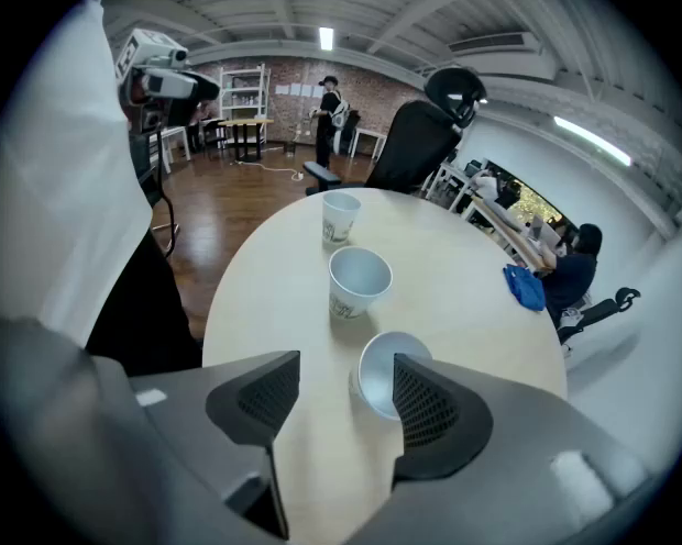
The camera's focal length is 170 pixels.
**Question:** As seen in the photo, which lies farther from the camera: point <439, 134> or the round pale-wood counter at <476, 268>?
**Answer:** Point <439, 134>

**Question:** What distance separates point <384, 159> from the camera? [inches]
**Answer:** Roughly 20.0 inches

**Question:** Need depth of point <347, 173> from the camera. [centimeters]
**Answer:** Roughly 281.9 centimeters

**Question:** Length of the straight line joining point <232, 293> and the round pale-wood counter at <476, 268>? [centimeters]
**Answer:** Roughly 57.3 centimeters

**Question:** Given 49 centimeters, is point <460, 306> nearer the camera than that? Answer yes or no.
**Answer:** Yes

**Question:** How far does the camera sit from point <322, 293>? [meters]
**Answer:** Roughly 0.251 meters

